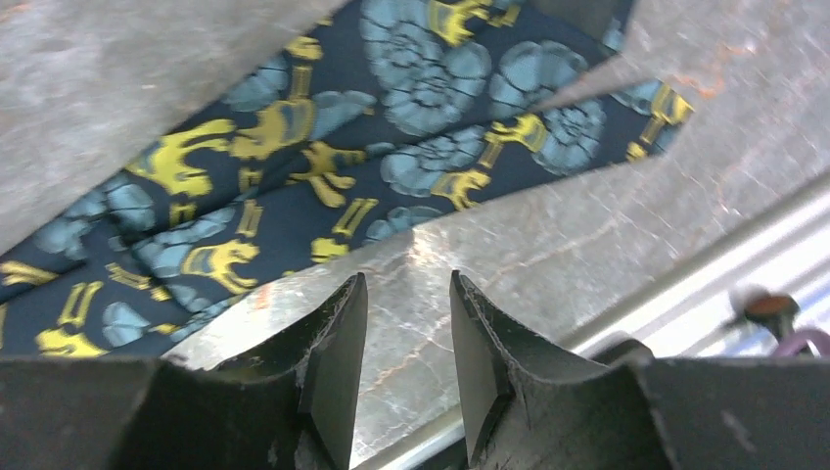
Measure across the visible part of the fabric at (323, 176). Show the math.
True span ≈ 7.8 cm
Opposite edges: (275, 55), (353, 249)
Span in the image = sqrt((353 - 275)^2 + (249 - 55)^2) = 209 px
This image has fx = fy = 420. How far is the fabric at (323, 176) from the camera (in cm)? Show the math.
Depth = focal length * true span / span in the image = 420 * 7.8 / 209 = 15.7 cm
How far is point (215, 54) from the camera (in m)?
0.154
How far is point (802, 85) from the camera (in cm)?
21.3
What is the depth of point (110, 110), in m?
0.151
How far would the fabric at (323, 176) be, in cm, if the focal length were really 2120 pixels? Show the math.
Depth = focal length * true span / span in the image = 2120 * 7.8 / 209 = 79.1 cm
